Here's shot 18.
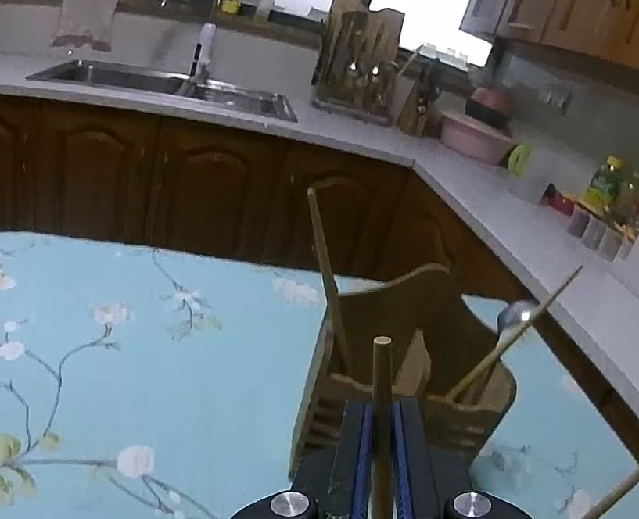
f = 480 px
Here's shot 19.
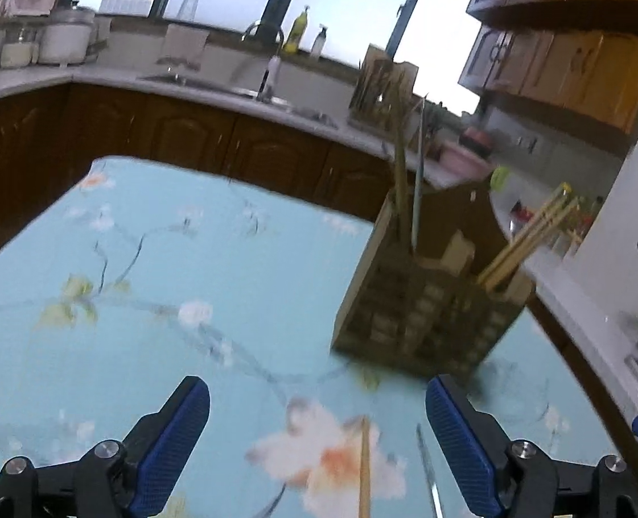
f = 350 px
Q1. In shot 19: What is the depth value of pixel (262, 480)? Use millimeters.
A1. ~182 mm

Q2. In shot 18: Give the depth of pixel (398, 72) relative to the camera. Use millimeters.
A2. ~1590 mm

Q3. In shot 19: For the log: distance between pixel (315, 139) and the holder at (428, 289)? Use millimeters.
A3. ~1047 mm

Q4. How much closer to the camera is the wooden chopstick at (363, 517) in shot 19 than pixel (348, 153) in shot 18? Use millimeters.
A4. 1143 mm

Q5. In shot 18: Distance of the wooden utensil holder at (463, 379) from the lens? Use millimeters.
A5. ~367 mm

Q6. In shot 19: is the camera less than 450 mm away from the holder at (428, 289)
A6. yep

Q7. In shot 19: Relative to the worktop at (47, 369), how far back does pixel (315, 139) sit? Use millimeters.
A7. ~1033 mm

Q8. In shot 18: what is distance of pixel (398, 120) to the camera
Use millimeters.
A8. ~1752 mm

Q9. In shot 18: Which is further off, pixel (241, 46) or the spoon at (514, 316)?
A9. pixel (241, 46)

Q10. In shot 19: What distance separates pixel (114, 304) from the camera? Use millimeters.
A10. ~256 mm

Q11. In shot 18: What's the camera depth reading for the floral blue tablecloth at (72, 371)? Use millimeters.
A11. ~395 mm

